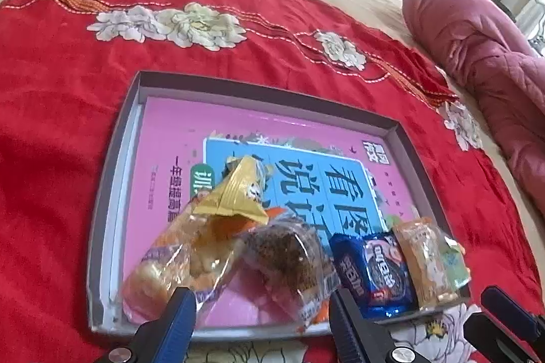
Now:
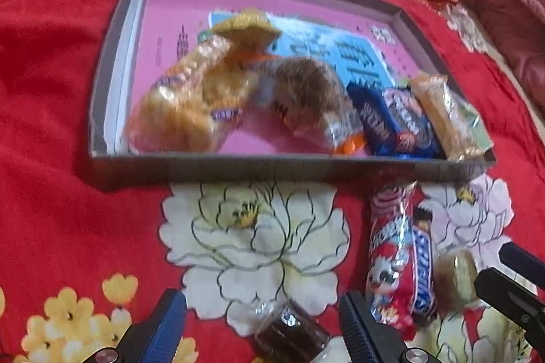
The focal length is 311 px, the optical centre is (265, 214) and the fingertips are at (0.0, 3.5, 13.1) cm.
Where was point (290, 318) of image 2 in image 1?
out of view
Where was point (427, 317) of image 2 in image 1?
out of view
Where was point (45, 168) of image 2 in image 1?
[47, 320]
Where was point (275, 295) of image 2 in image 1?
out of view
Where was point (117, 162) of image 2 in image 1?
[114, 336]
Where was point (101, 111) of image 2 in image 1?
[97, 270]
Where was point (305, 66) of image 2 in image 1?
[288, 241]
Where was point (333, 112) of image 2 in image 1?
[309, 289]
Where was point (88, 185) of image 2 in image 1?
[88, 343]
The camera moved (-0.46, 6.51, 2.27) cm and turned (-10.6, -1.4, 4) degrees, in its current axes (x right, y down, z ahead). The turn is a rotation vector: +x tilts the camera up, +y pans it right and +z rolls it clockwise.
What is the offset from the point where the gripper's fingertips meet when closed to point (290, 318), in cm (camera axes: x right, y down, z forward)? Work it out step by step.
Same point in image 1: out of view, so can't triangulate
Estimated depth ≈ 13.5 cm
Right of the camera ≈ 1.2 cm
Down from the camera ≈ 4.7 cm
From the fingertips = (right, down, depth) - fingertips = (1.2, 4.7, 13.5) - (0.0, 3.5, 13.1) = (1.2, 1.2, 0.4) cm
Would closing now pinch that exact spot? maybe
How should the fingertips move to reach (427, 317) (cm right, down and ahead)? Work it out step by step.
Same point in image 1: out of view, so can't triangulate
Estimated depth ≈ 16.8 cm
Right of the camera ≈ 10.2 cm
Down from the camera ≈ 6.5 cm
From the fingertips = (right, down, depth) - fingertips = (10.2, 6.5, 16.8) - (0.0, 3.5, 13.1) = (10.2, 3.0, 3.7) cm
Would closing now pinch that exact spot? no
